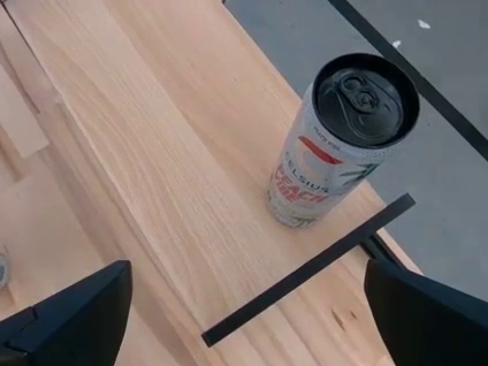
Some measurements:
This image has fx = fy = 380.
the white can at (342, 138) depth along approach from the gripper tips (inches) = 3
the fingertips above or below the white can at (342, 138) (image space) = below
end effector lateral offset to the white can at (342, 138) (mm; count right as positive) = +49
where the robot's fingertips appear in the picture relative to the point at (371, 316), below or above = above
